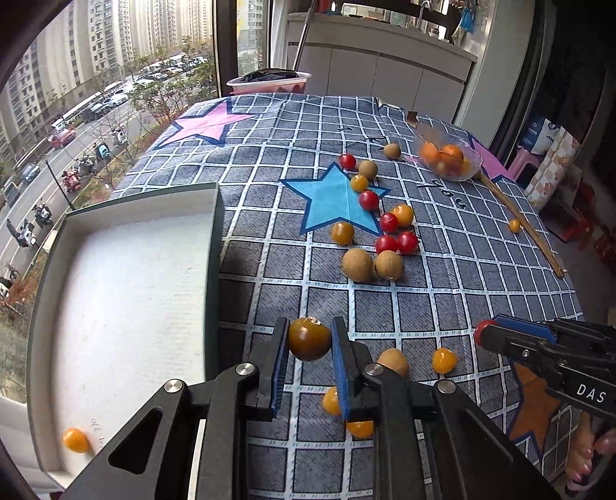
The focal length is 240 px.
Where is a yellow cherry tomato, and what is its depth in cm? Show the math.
Location: (309, 339)
Opposite edges: (309, 316), (309, 361)
Apparent span = 361 - 316 = 45 px
Actual span ≈ 2.2 cm
Depth = focal length * actual span / apparent span = 240 * 2.2 / 45 = 11.7 cm
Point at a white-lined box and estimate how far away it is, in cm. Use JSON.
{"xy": [127, 292], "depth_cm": 16.0}
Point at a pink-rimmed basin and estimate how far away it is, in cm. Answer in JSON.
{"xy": [270, 83], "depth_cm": 73.9}
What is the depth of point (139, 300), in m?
0.158
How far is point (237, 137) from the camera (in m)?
0.333
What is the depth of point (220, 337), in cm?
16.5
